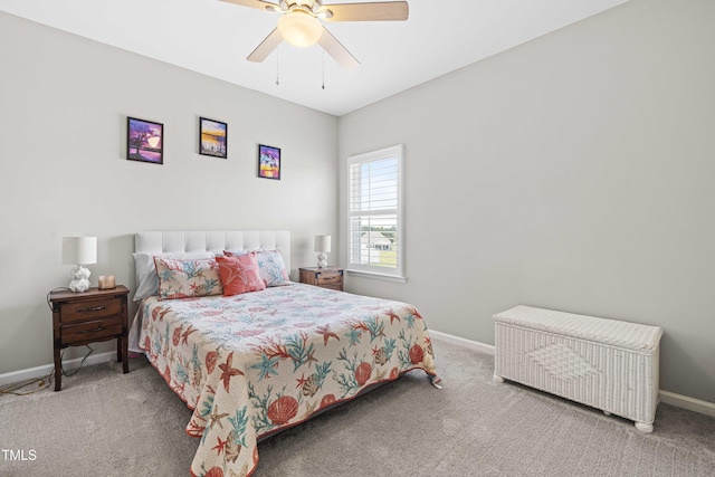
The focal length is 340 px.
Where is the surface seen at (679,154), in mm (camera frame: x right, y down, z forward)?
(2134, -555, 2250)

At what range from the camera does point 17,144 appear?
2.63 metres

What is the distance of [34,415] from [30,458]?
553 millimetres

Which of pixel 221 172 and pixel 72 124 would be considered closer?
pixel 72 124

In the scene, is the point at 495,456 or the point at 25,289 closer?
the point at 495,456

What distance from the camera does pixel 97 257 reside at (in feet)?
9.73

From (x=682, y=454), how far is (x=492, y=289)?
1.63 metres

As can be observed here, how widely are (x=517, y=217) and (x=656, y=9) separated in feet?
5.47

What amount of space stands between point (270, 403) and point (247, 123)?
3172 mm

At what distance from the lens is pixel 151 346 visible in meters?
2.62

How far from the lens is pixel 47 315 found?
277 centimetres

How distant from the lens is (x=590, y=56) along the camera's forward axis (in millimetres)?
2602

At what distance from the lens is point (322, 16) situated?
2002mm

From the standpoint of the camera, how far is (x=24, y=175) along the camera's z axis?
2.66 metres

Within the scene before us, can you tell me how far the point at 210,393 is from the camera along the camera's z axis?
64.9 inches

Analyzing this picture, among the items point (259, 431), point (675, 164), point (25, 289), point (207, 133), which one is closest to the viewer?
point (259, 431)

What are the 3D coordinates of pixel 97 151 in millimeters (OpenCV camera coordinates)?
(-2269, -761, 2969)

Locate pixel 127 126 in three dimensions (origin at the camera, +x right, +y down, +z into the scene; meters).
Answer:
(-2.10, -1.02, 3.11)

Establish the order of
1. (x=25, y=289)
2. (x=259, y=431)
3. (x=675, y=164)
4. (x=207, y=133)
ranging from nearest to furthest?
(x=259, y=431), (x=675, y=164), (x=25, y=289), (x=207, y=133)

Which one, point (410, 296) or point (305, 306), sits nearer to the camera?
point (305, 306)

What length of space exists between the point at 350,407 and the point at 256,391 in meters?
0.81

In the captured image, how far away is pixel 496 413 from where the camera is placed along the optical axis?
2184 millimetres

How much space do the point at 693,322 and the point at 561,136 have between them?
157 cm
